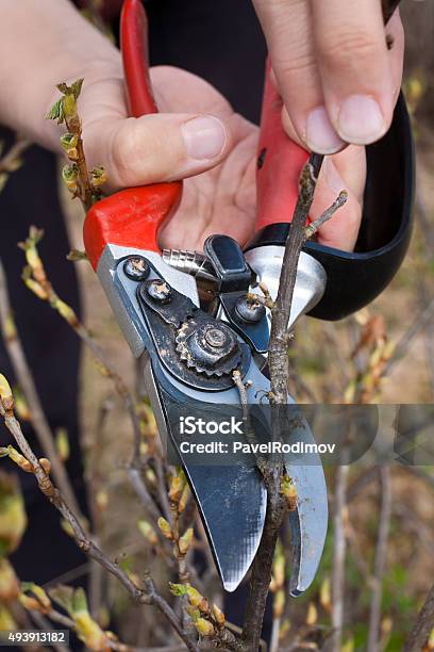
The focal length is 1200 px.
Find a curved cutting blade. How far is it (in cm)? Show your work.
Position in the image: (306, 510)
Edge pixels: (302, 419), (306, 587)
Apparent size = √((306 − 302)² + (587 − 419)²) = 168 px
Physical size ≈ 5.1 cm
Depth = focal length × physical size / apparent size = 1200 × 5.1 / 168 = 36.4 cm
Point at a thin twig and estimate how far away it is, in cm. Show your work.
Position in the image: (287, 291)
Edge pixels: (272, 402), (309, 163)
Apparent size = √((309 − 272)² + (402 − 163)²) = 242 px
Physical size ≈ 6.7 cm
Depth = focal length × physical size / apparent size = 1200 × 6.7 / 242 = 33.2 cm
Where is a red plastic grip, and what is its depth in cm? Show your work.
Position in the image: (276, 162)
Edge pixels: (269, 64), (278, 222)
Apparent size = √((278 − 269)² + (222 − 64)²) = 158 px
Physical size ≈ 6.0 cm
Depth = focal length × physical size / apparent size = 1200 × 6.0 / 158 = 45.6 cm
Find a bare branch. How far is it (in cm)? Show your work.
Position in the image: (380, 558)
Edge pixels: (371, 650), (386, 467)
Apparent size = √((386 − 371)² + (650 − 467)²) = 184 px
Physical size ≈ 8.8 cm
Depth = focal length × physical size / apparent size = 1200 × 8.8 / 184 = 57.4 cm
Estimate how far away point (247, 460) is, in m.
0.37
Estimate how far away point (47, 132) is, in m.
0.50
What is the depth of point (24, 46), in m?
0.52
